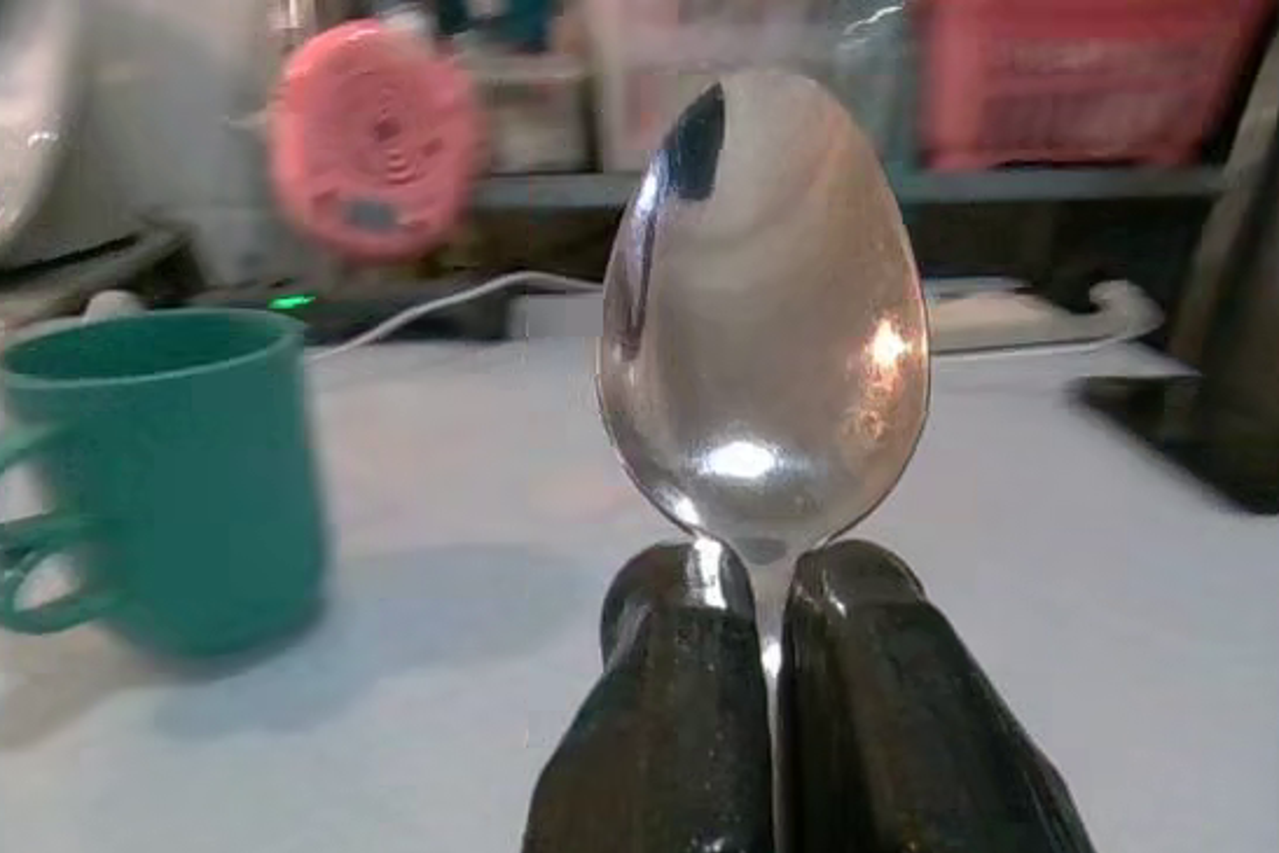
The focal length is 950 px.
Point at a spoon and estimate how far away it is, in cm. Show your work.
Position in the image: (761, 314)
Opposite edges: (627, 469), (903, 469)
Size in the image = 903 - 627 = 276 px
Actual size: about 3.3 cm
Distance from the camera = focal length * actual size / size in the image = 950 * 3.3 / 276 = 11.4 cm
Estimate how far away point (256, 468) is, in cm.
25.8
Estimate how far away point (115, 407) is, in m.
0.231
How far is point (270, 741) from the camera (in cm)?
25.6
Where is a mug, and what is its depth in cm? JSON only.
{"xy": [153, 480], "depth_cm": 24.3}
